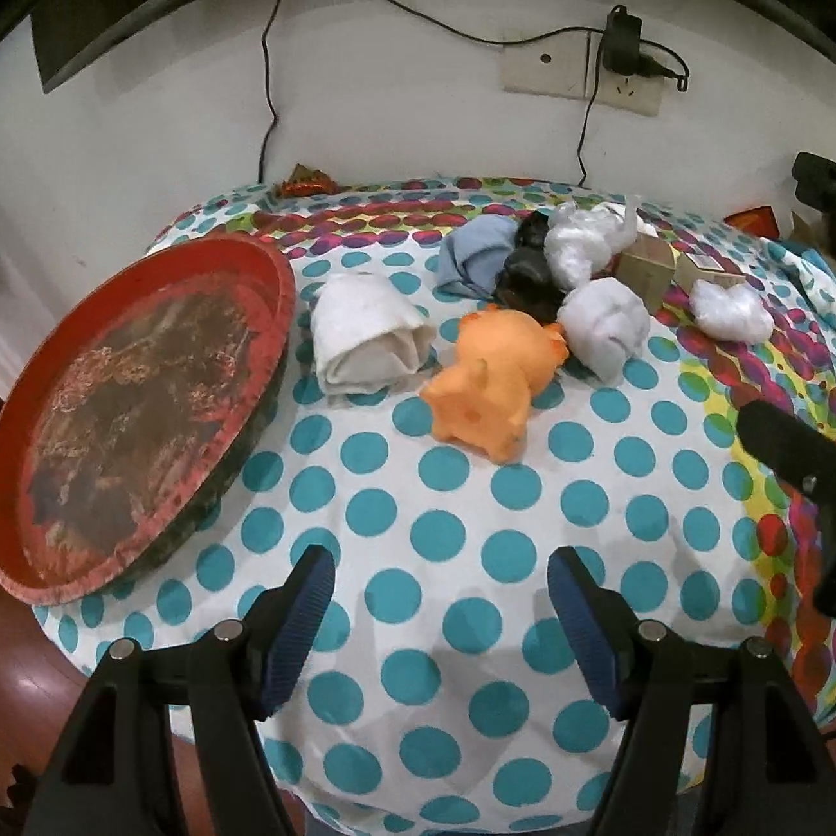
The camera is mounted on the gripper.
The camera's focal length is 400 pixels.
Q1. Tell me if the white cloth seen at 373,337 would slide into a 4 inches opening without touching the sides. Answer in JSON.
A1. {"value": true}

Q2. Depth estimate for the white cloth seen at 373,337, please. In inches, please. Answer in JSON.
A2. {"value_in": 7.1}

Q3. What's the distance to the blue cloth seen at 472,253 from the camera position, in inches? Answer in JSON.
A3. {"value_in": 9.2}

